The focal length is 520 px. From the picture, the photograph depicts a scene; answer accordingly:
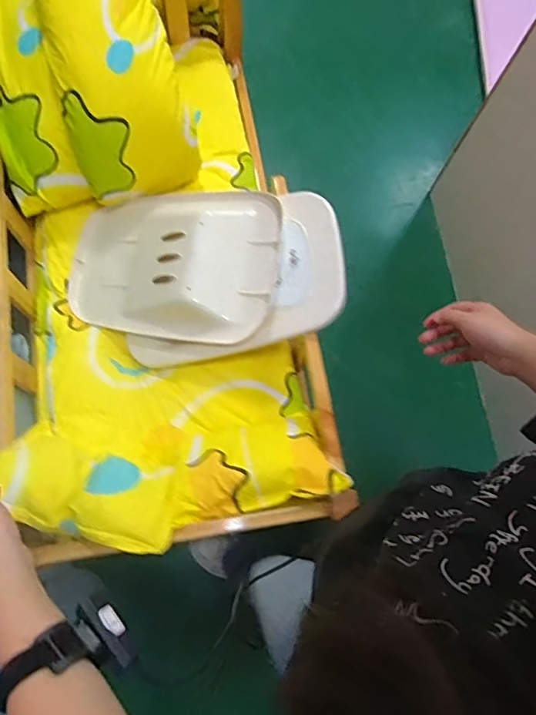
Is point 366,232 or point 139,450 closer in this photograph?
point 139,450

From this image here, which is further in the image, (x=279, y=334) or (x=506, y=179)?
(x=506, y=179)

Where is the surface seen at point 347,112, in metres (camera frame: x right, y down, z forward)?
(0.286, -0.880, 1.870)

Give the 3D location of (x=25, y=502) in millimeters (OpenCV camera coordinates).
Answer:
(-436, 260, 935)

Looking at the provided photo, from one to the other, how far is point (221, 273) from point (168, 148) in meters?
0.36

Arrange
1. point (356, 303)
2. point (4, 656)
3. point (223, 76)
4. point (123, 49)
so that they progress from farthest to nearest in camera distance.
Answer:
point (356, 303), point (223, 76), point (123, 49), point (4, 656)

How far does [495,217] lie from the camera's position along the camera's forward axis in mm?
1438

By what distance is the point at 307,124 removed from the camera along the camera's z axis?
5.866 ft

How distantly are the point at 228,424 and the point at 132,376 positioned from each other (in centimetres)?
25.0

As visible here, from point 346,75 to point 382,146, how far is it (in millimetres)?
317

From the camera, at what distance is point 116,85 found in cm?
110.1

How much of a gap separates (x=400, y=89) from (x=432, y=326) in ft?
5.13

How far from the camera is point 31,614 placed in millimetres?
429

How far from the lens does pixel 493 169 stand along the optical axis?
1.38 meters

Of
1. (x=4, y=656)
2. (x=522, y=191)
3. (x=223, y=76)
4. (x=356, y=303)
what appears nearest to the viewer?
(x=4, y=656)

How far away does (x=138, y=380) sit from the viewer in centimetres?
119.0

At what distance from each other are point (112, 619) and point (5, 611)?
8.7cm

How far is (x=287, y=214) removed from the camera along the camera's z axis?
1.10 meters

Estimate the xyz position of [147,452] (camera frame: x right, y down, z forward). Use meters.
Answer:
(-0.261, 0.206, 1.131)

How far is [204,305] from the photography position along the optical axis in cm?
110.9

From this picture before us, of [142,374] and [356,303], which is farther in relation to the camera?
[356,303]

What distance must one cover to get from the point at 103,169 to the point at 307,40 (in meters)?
1.17

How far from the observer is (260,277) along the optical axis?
1.10 metres
